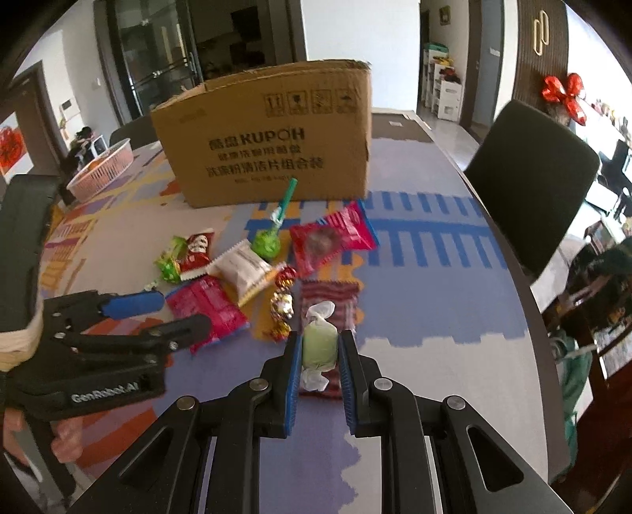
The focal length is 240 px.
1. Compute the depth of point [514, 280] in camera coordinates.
approximately 185 millimetres
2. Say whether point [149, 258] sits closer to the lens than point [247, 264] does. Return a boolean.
false
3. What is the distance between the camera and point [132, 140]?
approximately 657 millimetres
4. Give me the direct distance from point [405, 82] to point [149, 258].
approximately 1423 millimetres
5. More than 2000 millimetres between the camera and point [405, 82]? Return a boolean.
false
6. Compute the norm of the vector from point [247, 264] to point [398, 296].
approximately 125 millimetres
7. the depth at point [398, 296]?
approximately 191 millimetres
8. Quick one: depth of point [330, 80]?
approximately 158 millimetres
